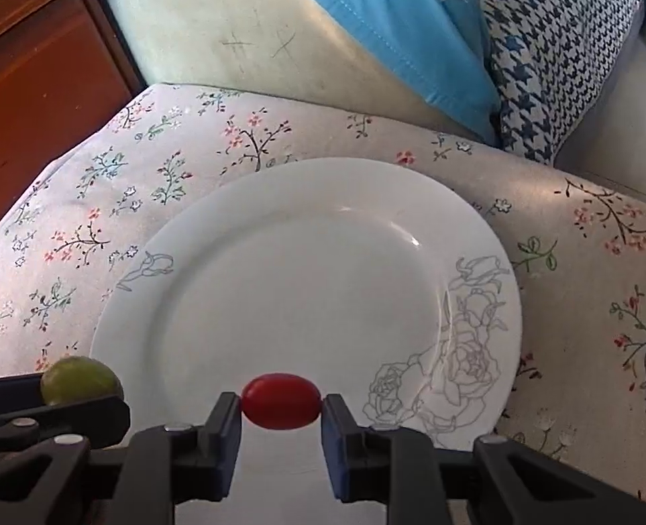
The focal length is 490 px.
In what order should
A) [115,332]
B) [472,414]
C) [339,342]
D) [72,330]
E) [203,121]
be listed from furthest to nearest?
1. [203,121]
2. [72,330]
3. [115,332]
4. [339,342]
5. [472,414]

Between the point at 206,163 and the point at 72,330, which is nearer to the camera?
the point at 72,330

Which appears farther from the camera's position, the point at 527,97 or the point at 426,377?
the point at 527,97

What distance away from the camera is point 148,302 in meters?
0.25

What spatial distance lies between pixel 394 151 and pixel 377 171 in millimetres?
29

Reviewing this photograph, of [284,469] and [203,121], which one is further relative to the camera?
[203,121]

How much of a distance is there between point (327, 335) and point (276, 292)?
0.04 m

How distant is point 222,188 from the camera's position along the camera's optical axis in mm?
285

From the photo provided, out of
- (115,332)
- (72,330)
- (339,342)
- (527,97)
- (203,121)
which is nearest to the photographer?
(339,342)

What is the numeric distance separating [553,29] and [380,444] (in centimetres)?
44.7

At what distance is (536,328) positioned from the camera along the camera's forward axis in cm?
20.1

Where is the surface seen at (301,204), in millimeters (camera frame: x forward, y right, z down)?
(269, -11, -31)

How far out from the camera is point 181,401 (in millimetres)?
215

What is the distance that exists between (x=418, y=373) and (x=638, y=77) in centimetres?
102.7

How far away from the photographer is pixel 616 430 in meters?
0.16

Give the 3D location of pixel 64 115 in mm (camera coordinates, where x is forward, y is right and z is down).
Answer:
(393, -228, -136)

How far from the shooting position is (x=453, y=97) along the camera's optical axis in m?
0.28

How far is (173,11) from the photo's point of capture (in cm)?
35.0

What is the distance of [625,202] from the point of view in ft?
0.74

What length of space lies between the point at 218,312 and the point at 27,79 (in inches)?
11.36

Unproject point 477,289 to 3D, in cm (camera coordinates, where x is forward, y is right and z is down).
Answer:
(20.5, 6.5, 1.1)

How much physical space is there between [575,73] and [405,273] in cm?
41.3

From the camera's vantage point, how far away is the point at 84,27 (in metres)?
0.37
